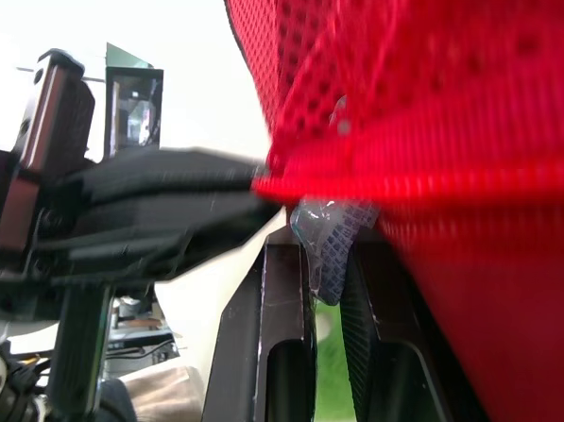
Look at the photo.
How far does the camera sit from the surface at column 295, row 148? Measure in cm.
around 8.6 centimeters
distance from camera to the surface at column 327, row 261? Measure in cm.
around 7.5 centimeters
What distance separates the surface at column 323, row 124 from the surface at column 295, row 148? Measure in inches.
around 0.3 inches
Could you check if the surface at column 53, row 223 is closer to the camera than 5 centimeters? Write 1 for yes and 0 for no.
0
